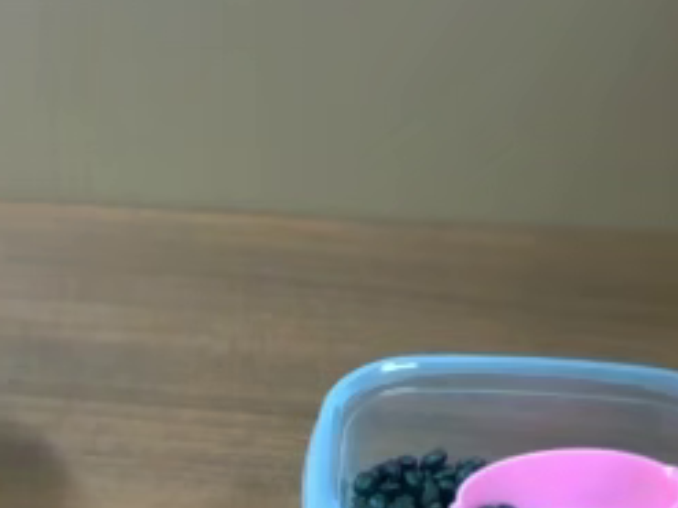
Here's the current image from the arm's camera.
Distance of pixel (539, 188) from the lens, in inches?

24.6 in

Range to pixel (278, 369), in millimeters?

463 mm

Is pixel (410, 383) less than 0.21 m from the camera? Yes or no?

no

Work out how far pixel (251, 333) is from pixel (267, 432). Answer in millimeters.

88 mm

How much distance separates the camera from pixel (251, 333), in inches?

19.4 in

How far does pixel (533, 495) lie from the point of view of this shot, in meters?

0.323 m

